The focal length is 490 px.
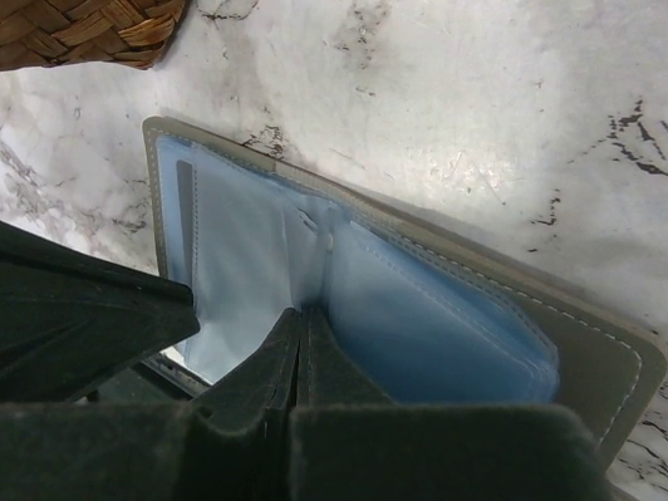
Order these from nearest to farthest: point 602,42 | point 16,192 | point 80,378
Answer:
point 602,42, point 80,378, point 16,192

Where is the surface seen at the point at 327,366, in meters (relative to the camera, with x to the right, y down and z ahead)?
(-0.001, 0.023, 0.096)

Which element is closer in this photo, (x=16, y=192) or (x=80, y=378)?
(x=80, y=378)

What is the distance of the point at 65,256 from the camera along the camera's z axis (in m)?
0.151

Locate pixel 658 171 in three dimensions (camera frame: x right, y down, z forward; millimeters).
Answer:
(55, -13, 83)

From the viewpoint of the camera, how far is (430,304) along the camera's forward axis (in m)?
0.117

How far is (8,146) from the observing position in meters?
0.281

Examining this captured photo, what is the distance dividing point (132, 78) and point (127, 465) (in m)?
0.172

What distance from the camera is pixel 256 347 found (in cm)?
16.8

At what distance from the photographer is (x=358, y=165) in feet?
0.403

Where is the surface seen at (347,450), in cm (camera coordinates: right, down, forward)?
(0.1, 1.3, 3.1)

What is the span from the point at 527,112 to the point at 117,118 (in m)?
0.158

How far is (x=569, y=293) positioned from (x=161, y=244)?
14.8 cm

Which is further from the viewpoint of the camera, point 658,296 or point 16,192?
point 16,192

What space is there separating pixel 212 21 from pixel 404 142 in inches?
2.72

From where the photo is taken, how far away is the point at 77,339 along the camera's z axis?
0.496ft

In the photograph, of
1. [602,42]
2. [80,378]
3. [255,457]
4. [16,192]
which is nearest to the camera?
[255,457]

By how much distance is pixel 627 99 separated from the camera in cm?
8.2

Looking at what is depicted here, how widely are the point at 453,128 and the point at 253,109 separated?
6.2cm

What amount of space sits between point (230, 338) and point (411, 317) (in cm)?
8.0

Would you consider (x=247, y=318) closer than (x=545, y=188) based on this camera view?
No

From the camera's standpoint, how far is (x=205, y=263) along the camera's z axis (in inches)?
6.80

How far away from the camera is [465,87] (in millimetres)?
99
